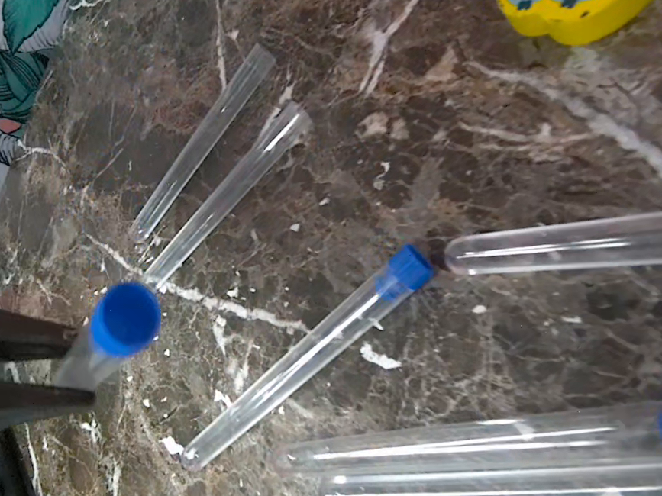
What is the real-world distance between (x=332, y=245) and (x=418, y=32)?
10.0 cm

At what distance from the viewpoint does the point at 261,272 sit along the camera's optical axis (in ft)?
0.91

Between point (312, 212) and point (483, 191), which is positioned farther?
point (312, 212)

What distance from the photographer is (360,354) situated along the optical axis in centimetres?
23.0

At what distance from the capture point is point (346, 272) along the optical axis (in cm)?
24.5

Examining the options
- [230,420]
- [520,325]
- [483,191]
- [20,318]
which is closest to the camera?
[20,318]

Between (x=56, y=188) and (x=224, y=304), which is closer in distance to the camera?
(x=224, y=304)

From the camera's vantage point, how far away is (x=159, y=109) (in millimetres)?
384

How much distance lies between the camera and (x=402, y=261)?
215mm

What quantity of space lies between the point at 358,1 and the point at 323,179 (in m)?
0.09

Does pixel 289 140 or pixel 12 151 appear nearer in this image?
pixel 289 140

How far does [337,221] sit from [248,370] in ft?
0.28

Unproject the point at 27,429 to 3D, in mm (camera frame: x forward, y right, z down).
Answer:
(391, -258, 146)

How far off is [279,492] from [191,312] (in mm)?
114

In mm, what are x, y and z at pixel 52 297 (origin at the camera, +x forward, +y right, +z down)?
(418, -249, 41)

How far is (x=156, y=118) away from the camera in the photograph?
1.255ft

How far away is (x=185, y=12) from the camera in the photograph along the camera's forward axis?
1.289ft

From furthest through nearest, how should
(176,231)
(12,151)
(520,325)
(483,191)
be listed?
(12,151) > (176,231) > (483,191) > (520,325)

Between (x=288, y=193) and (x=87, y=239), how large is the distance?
22.0cm

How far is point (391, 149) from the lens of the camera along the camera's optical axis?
0.25 meters

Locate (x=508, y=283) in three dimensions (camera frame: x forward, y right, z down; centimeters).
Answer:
(20.5, 6.1, 1.2)

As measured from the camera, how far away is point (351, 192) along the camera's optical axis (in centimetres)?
25.6

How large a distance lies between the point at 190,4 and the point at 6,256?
331mm
